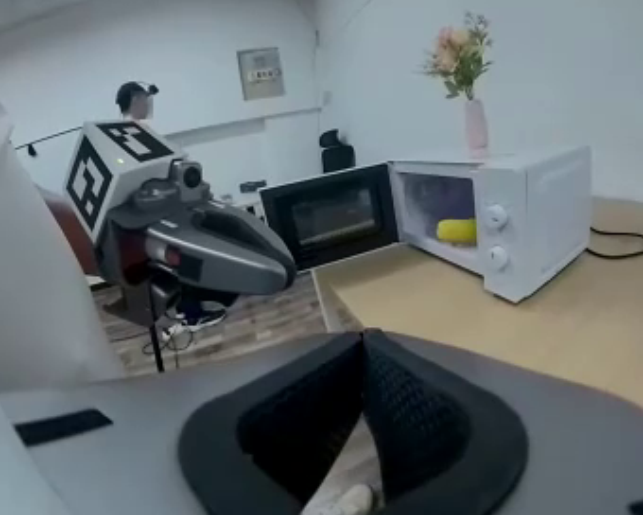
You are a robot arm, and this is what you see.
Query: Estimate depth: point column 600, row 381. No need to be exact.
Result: 0.26 metres
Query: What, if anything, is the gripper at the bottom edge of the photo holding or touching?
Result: The gripper does not appear to be holding or touching anything.
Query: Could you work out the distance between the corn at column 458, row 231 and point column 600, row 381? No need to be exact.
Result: 0.41 metres
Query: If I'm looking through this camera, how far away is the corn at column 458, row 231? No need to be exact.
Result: 0.59 metres
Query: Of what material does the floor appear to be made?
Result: The floor appears to be made of wood or wood-effect planks.
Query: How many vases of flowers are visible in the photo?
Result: One vase
